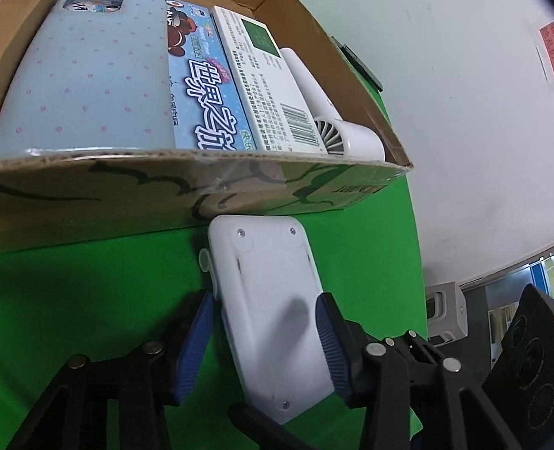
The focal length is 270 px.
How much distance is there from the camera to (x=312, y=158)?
0.107 m

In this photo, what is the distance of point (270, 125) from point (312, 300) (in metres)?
0.107

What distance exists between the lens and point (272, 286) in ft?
0.430

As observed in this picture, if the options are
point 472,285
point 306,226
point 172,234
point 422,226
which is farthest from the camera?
point 472,285

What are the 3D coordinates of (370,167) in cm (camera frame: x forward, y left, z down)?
(14.8, -5.5, -3.4)

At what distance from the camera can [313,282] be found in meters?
0.152

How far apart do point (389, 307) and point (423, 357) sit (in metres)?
0.189

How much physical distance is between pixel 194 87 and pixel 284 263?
0.110 meters

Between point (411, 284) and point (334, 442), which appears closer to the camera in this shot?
point (334, 442)

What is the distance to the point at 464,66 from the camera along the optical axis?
626 millimetres

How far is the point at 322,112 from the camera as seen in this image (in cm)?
20.7

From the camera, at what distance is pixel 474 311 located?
1.639 meters

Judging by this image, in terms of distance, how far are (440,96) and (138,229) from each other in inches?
40.77

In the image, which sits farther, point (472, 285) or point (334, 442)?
point (472, 285)

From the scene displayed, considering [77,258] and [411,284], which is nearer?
[77,258]

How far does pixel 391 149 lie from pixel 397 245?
0.151 metres

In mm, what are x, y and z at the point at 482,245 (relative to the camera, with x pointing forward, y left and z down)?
(1345, -1349, 133)

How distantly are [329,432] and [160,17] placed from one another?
0.302 m

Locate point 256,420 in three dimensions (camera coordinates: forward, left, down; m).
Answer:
(0.086, 0.007, 0.080)

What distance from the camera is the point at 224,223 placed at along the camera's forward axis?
127 millimetres

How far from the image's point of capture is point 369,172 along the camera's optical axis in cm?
15.6

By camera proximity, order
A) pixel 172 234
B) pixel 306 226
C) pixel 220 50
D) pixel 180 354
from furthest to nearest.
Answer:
pixel 306 226
pixel 220 50
pixel 172 234
pixel 180 354

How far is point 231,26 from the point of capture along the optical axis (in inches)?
6.90
